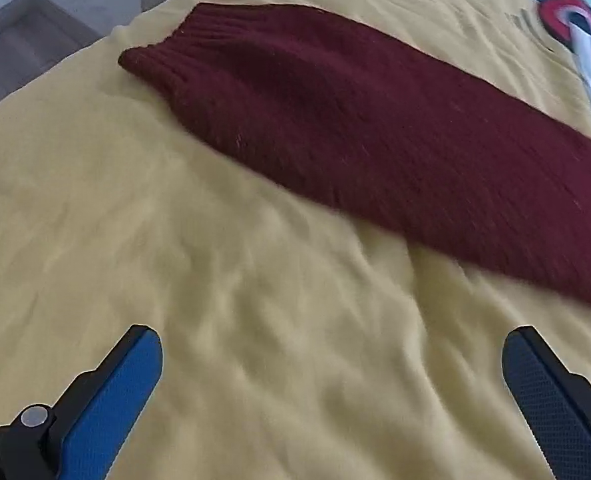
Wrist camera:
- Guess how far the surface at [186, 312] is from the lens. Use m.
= 0.180
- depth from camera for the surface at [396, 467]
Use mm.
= 159
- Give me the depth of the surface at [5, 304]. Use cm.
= 16.5
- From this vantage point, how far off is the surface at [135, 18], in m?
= 0.278
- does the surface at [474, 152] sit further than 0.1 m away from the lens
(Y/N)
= Y.
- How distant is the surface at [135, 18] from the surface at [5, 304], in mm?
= 239
